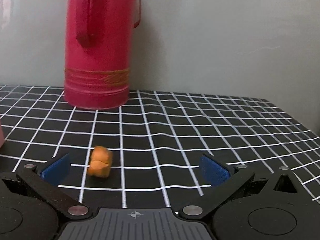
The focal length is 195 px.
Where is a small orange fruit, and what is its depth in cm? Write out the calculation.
Position in the image: (100, 164)
Edges: (89, 159), (111, 164)
Apparent size = √((111 - 89)² + (164 - 159)²) = 23 px
True size ≈ 2.5 cm
Depth = focal length × true size / apparent size = 195 × 2.5 / 23 = 21.2 cm
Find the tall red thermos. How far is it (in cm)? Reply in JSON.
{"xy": [101, 37], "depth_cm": 33.0}
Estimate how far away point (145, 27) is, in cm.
47.0
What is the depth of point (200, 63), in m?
0.521
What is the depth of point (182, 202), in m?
0.190
